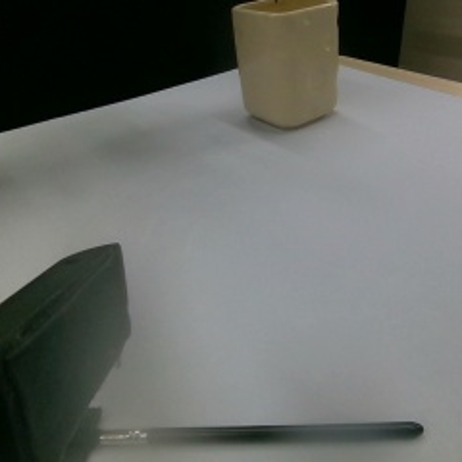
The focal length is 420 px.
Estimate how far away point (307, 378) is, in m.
0.197
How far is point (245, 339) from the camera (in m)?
0.219
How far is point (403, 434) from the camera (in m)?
0.171
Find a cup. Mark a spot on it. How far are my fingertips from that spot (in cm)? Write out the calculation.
Where the fingertips would meet: at (323, 254), depth ~ 11.2 cm
Cup: at (285, 29), depth ~ 36.6 cm
Ahead = object depth - fingertip depth = 36.6 - 11.2 = 25.4 cm
Right of the fingertips ~ -1.2 cm
Down from the fingertips ~ -18.2 cm
Distance = sqrt(ahead**2 + right**2 + down**2) = sqrt(25.4**2 + (-1.2)**2 + (-18.2)**2) = 31.3 cm
